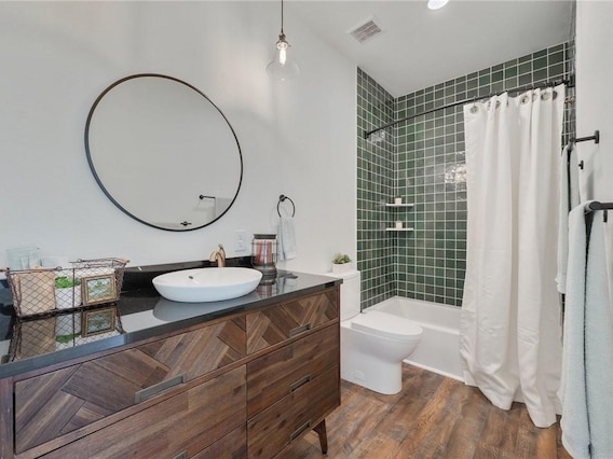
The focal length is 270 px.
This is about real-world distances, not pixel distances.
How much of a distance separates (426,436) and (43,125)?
93.2 inches

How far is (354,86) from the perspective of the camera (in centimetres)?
259

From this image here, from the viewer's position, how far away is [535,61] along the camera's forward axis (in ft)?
8.08

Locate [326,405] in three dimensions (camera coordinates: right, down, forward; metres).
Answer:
(0.10, 0.89, 1.39)

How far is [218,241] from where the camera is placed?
1.50 meters

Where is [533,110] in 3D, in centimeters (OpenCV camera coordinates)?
(158, -84, 199)

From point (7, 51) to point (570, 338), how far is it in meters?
1.84

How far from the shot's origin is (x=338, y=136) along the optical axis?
2412mm

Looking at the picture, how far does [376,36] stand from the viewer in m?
2.21

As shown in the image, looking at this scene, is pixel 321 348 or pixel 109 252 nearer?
pixel 109 252

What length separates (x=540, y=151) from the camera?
6.38ft

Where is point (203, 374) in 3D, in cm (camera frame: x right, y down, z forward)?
(-33, 46, 86)

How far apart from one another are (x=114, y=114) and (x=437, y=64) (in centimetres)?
271

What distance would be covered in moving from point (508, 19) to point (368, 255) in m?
2.12

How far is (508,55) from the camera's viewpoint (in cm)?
249

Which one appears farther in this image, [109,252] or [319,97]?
[319,97]

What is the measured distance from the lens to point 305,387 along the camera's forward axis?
4.13ft

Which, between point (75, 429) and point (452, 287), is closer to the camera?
point (75, 429)

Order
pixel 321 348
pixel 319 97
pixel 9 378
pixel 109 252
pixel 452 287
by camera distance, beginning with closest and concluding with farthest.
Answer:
1. pixel 9 378
2. pixel 109 252
3. pixel 321 348
4. pixel 319 97
5. pixel 452 287

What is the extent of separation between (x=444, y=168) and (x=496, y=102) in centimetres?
79

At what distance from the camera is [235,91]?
160 cm

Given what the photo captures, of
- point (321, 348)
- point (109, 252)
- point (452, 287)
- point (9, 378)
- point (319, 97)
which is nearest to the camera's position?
point (9, 378)

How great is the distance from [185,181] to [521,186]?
2.24 meters
